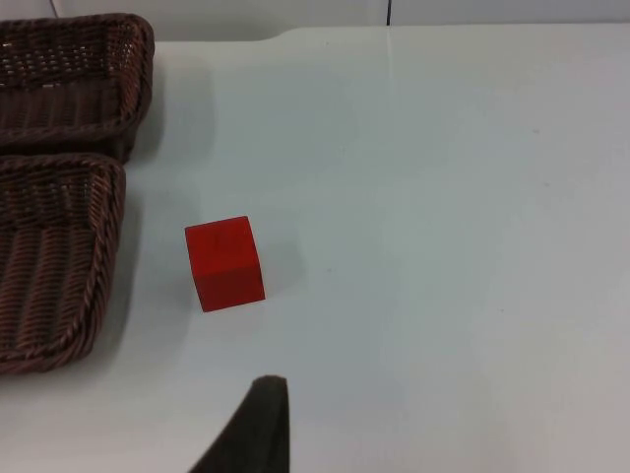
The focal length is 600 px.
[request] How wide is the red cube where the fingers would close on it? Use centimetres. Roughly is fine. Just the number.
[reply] 5
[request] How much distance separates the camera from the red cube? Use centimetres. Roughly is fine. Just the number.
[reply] 44
